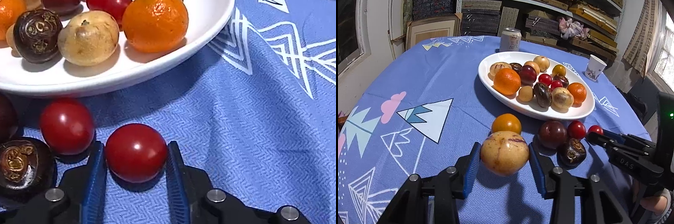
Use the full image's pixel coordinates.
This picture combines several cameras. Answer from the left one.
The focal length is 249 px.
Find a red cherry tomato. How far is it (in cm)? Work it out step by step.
Position in the image: (136, 153)
Endpoints: (109, 135), (161, 170)
Size in the image = √((161 - 109)² + (170 - 135)²) = 63 px
Actual size ≈ 3.1 cm
Depth = focal length · actual size / size in the image = 249 · 3.1 / 63 = 12.3 cm
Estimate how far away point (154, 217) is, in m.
0.113
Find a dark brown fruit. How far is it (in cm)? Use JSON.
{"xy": [18, 168], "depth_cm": 11.8}
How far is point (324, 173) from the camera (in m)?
0.099
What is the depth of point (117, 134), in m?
0.122
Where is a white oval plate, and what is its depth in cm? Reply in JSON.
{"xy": [175, 53], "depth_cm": 13.5}
